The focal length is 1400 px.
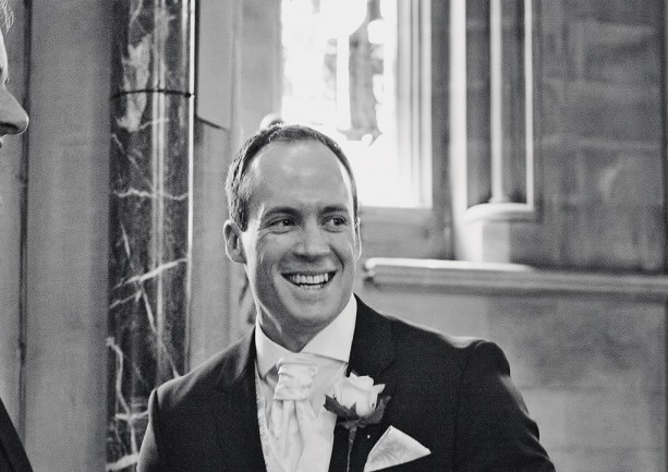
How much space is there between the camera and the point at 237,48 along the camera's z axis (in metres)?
5.43

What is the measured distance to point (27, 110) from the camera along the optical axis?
533cm

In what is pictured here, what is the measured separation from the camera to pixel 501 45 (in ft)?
26.8

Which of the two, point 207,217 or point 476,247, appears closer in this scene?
point 207,217

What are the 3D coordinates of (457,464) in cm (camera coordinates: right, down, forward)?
(19, 35, 212)

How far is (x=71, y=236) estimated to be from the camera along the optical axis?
17.1ft

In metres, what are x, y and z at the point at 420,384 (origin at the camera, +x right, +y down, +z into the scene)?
(0.13, 0.23, 2.17)

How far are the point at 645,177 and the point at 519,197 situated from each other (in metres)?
0.78

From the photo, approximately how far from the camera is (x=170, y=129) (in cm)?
507

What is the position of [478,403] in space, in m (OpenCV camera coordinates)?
(0.22, 0.26, 2.13)

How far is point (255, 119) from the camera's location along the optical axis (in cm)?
581

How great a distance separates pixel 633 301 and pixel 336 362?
6.11 meters

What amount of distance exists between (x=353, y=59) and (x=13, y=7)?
3.48m

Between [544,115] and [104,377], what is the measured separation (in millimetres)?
3766

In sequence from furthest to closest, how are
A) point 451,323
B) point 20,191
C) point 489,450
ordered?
point 451,323 → point 20,191 → point 489,450

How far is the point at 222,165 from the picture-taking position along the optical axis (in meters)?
5.39

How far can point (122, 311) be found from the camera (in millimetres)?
4988

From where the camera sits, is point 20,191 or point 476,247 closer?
point 20,191

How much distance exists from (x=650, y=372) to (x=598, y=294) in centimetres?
56

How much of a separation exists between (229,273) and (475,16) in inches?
135

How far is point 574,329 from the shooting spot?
26.1 ft

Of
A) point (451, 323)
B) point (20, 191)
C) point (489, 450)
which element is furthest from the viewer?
point (451, 323)

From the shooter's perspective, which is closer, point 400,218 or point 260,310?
point 260,310
